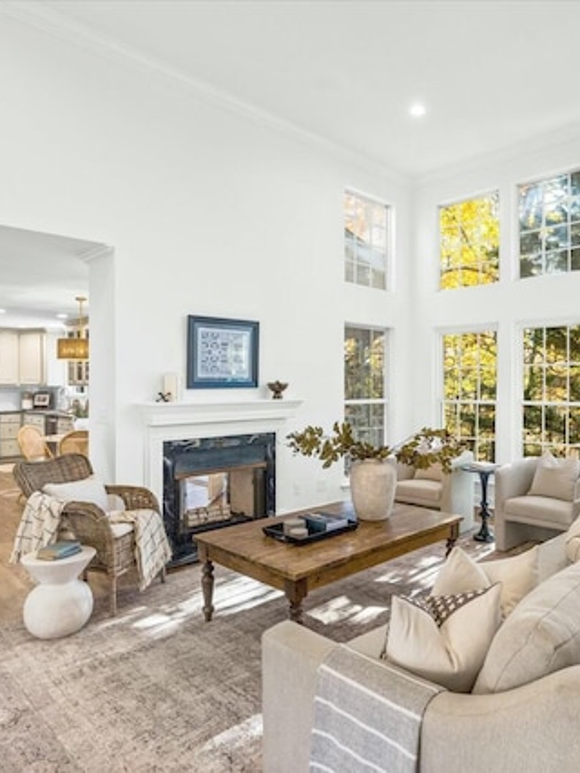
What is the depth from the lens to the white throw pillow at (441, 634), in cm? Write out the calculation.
Edges: (386, 630), (497, 629)
Actual size across the view ≈ 28.9 cm
Size in pixels = √((497 − 386)² + (630 − 629)²) = 111 px
Focal length ≈ 550 px
Distance from the camera = focal length × actual size ÷ size in pixels = 550 × 28.9 ÷ 111 = 143.2 cm
